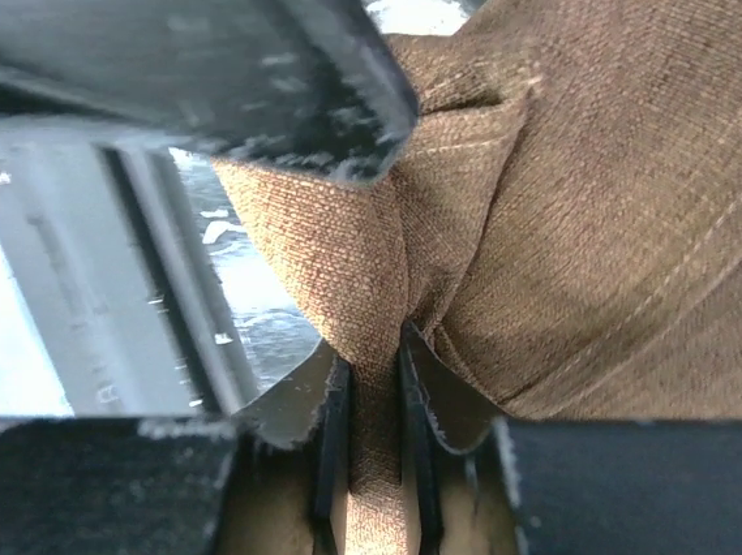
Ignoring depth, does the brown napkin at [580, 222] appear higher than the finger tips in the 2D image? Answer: yes
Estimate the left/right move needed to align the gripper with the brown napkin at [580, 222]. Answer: 47 millimetres to the right
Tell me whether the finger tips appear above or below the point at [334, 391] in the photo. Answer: above
